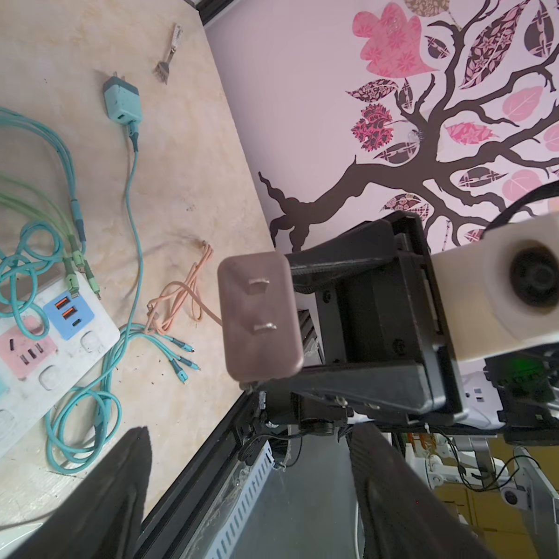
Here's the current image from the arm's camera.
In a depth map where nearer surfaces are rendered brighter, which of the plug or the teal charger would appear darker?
the teal charger
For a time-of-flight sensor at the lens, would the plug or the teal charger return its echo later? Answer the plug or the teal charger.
the teal charger
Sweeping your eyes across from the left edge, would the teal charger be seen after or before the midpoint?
before
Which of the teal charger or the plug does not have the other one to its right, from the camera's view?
the plug
